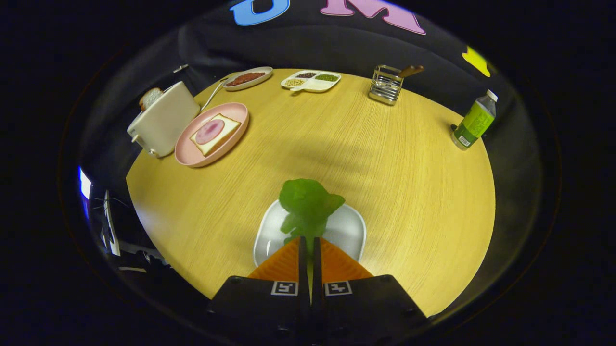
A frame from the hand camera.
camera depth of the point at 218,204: 22.0 cm
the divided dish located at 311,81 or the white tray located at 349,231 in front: the white tray
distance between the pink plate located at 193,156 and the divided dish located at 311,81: 38.0 cm
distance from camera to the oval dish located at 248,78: 43.2 cm
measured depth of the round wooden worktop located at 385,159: 24.4 cm
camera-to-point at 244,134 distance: 29.5 cm
